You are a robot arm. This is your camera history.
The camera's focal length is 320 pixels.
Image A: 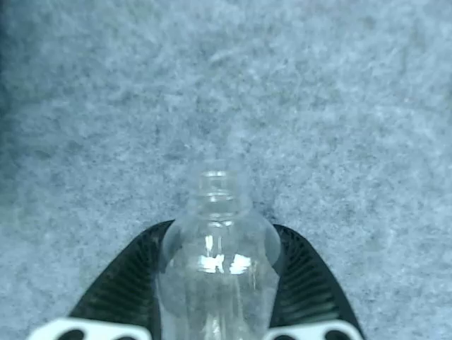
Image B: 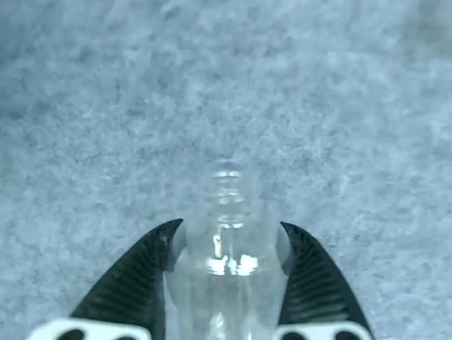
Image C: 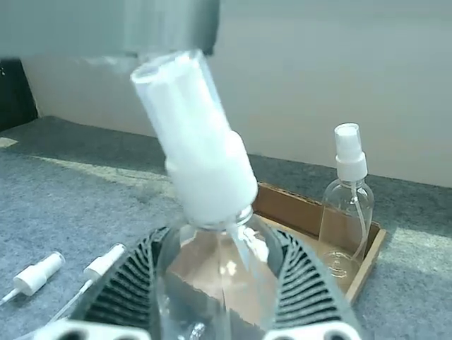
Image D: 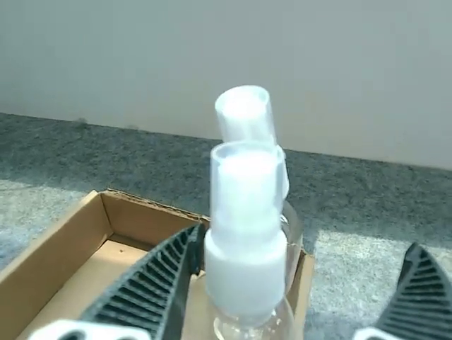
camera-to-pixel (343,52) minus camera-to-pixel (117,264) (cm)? It's 6.1 centimetres deeper.
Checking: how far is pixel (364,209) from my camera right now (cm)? 27.4 centimetres or so.
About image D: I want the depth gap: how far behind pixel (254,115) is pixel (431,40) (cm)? The gap is 16.5 centimetres.
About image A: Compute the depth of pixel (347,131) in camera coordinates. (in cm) Approximately 10.8 centimetres.
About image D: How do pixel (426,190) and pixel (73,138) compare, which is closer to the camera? Pretty sure it's pixel (426,190).
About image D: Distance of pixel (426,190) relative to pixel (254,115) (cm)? 26.7 centimetres
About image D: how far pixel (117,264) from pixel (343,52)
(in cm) 25.1 centimetres or so.
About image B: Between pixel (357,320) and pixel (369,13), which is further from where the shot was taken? It's pixel (369,13).
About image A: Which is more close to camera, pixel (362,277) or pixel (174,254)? It looks like pixel (174,254) is nearer.
